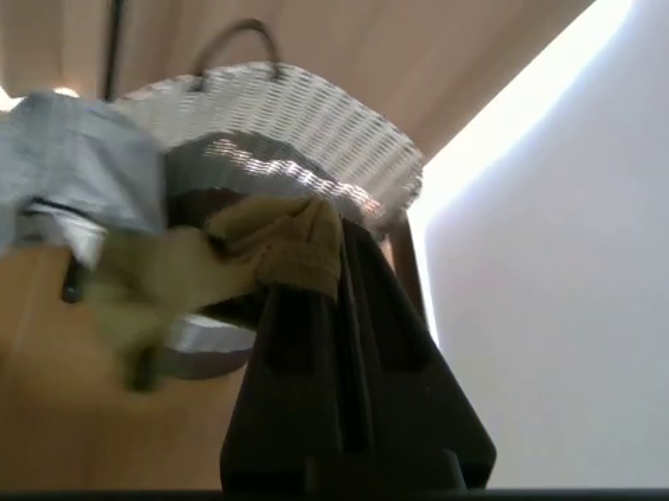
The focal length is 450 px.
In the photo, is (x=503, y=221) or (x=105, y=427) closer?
(x=105, y=427)

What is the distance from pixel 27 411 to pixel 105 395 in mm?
118

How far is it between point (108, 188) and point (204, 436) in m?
0.54

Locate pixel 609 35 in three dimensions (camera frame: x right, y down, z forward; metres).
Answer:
(0.473, -0.372, 0.825)

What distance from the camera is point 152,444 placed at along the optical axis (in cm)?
76.2

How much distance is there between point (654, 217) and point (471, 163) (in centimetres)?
40.3

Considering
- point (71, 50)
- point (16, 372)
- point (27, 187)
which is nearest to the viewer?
point (27, 187)

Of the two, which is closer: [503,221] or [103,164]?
[103,164]

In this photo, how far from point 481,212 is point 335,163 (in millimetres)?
386

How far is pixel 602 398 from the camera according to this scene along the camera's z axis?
749 millimetres

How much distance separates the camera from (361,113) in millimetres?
772

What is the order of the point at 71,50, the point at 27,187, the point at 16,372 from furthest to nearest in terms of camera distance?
the point at 71,50
the point at 16,372
the point at 27,187

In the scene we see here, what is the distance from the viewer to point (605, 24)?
0.83 meters

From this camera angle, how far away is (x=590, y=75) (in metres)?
0.84

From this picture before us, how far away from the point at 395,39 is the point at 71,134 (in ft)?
2.35

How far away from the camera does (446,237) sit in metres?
1.10

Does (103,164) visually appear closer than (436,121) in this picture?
Yes

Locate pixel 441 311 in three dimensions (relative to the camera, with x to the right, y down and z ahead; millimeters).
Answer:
(246, 141, 1088)

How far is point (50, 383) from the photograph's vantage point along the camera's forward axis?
0.72 metres

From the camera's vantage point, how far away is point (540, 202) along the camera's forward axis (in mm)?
900

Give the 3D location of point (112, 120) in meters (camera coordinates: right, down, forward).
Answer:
(-0.239, -0.141, 0.470)

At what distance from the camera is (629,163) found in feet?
2.53

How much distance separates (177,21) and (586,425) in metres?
1.03
